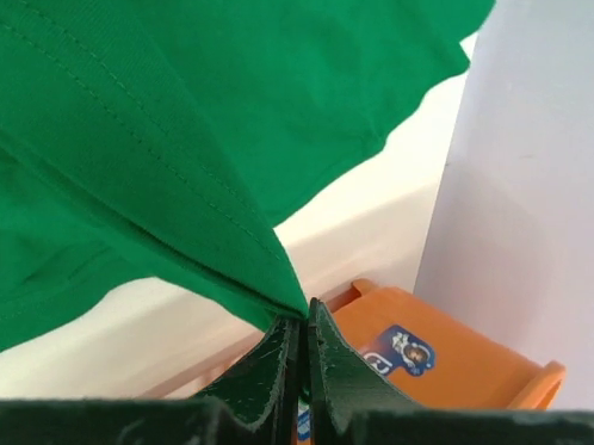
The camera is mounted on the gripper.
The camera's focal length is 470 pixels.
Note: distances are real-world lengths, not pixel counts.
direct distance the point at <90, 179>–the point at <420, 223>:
34cm.
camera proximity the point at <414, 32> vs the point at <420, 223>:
The point at <414, 32>.
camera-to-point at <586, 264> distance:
38cm.
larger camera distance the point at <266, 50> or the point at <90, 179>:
The point at <266, 50>.
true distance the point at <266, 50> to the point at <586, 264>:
32cm.
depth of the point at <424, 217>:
44cm.
